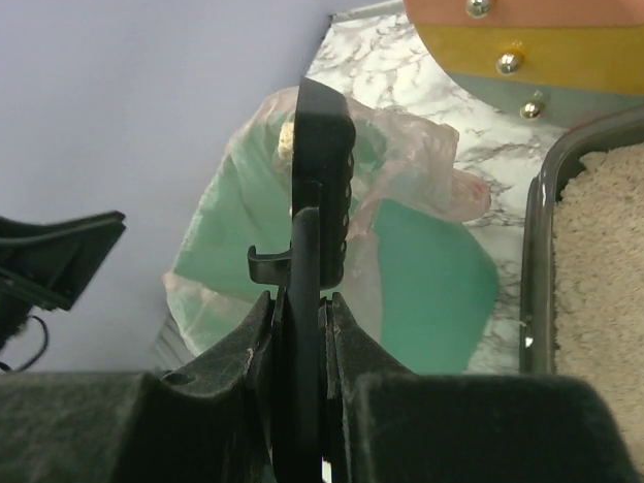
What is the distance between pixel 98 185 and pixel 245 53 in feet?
1.239

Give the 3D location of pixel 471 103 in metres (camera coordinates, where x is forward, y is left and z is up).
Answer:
(0.546, -0.202, 0.186)

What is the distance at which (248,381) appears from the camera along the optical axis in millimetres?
71

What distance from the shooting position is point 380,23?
0.741 metres

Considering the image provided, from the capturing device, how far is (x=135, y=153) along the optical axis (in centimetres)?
72.7

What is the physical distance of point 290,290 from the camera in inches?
5.16

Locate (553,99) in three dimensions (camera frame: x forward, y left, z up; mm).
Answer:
(386, -223, 137)

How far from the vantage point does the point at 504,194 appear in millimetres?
472

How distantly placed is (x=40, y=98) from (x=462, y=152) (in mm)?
634

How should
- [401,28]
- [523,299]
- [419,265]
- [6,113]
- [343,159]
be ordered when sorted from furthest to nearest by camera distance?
1. [401,28]
2. [6,113]
3. [523,299]
4. [419,265]
5. [343,159]

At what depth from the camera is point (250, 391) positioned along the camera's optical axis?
6.9 cm

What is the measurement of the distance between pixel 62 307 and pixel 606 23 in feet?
1.539

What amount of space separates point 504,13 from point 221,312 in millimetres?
341

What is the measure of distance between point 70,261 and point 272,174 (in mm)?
195

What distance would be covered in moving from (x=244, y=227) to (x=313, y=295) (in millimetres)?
297

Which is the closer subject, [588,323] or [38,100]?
[588,323]

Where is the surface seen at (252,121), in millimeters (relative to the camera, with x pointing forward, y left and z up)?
(374, 64, 111)

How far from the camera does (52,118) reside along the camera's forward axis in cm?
63.6

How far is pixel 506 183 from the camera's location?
475 mm

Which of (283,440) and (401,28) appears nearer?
(283,440)

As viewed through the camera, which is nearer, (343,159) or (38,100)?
(343,159)

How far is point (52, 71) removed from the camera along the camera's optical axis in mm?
620

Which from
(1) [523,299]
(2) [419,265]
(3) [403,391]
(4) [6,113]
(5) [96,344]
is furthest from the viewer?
(5) [96,344]
